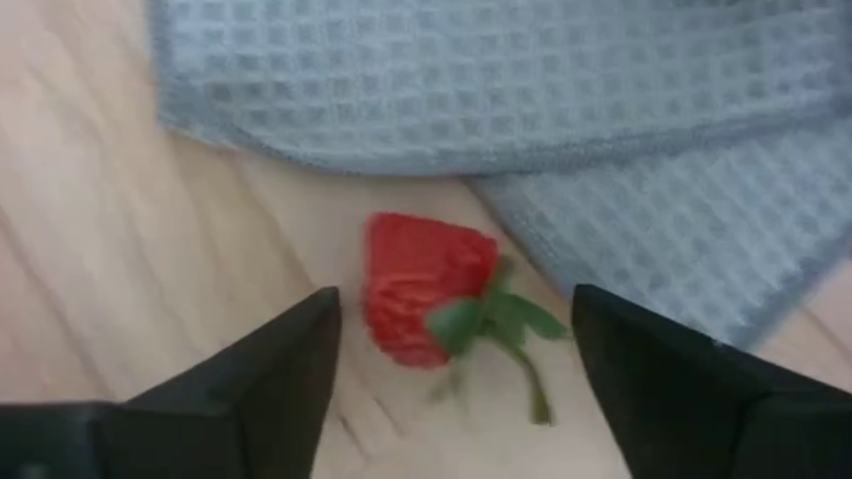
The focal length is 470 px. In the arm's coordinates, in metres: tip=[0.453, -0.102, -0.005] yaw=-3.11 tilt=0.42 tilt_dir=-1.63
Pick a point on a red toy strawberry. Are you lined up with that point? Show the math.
Red toy strawberry: at (438, 304)
Where the gripper would land: (458, 302)
Gap right in the picture ≈ -0.007 m
Gap up in the picture ≈ 0.002 m
Picture right, in the arm's axes = (cos(yaw), sin(yaw)) = (cos(-3.11), sin(-3.11)) = (-1.000, -0.032)
Picture up, in the arm's axes = (-sin(yaw), cos(yaw)) = (0.032, -1.000)
Move = gap right × picture right + gap up × picture up = -0.007 × (-1.000, -0.032) + 0.002 × (0.032, -1.000) = (0.007, -0.002) m
Goal = tip + move = (0.453, -0.102) + (0.007, -0.002) = (0.460, -0.104) m
Length of the move = √(0.007² + (-0.002)²) = 0.007 m
Lined up (within 0.02 m)? 0.007 < 0.02, so yes
